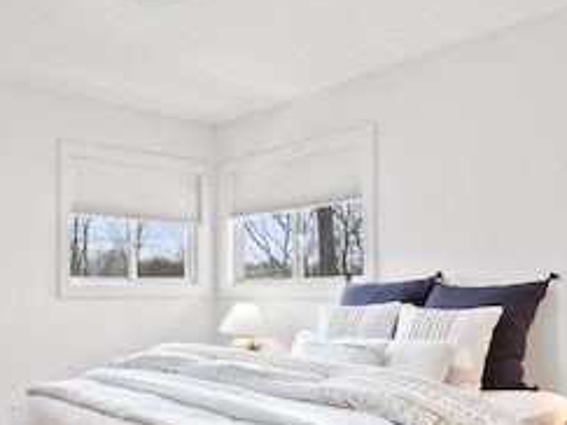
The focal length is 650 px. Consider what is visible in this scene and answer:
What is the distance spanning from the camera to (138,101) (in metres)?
4.47

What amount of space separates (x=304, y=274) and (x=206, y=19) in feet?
6.42

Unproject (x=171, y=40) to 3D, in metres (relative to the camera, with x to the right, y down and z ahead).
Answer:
(-0.61, -0.88, 3.49)

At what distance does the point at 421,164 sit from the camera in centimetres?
395

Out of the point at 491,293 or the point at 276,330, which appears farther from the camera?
the point at 276,330

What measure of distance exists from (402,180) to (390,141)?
10.0 inches

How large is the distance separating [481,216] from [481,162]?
0.91 ft

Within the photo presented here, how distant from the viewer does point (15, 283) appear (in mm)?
3791

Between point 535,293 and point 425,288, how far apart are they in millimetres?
517

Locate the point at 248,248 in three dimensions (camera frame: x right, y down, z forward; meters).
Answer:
(-0.30, 0.29, 5.02)

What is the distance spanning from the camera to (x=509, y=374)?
10.4 feet

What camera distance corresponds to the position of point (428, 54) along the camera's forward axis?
3.99 meters

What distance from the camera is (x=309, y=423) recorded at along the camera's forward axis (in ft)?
6.24

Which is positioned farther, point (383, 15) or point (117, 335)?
point (117, 335)

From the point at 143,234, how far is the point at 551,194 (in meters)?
2.59

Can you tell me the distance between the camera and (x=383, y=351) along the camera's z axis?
9.95ft

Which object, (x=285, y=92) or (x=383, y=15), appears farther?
(x=285, y=92)

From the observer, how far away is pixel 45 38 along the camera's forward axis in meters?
3.32

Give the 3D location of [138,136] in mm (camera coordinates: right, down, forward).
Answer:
(-1046, -527, 4618)

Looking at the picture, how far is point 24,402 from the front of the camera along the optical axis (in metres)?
2.55

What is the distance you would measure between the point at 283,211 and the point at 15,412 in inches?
99.6
